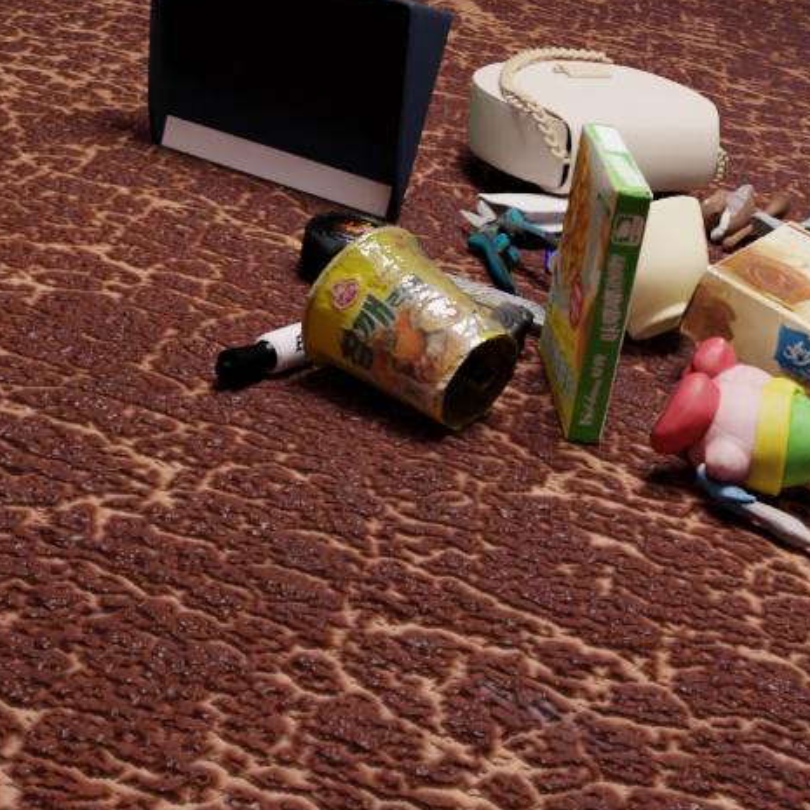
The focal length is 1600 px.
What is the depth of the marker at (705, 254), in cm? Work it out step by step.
Edges: (541, 262), (710, 259)
Actual size across the line of sight ≈ 13.2 cm
Apparent size = √((710 − 541)² + (262 − 259)²) = 169 px
Depth = focal length × actual size / apparent size = 1600 × 13.2 / 169 = 125.0 cm
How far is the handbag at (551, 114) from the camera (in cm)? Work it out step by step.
Edges: (466, 121), (719, 119)
Actual size across the line of sight ≈ 22.5 cm
Apparent size = √((719 − 466)² + (121 − 119)²) = 253 px
Depth = focal length × actual size / apparent size = 1600 × 22.5 / 253 = 142.3 cm
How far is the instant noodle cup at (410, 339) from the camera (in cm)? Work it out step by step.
Edges: (329, 261), (484, 413)
Actual size across the line of sight ≈ 13.3 cm
Apparent size = √((484 − 329)² + (413 − 261)²) = 217 px
Depth = focal length × actual size / apparent size = 1600 × 13.3 / 217 = 98.1 cm
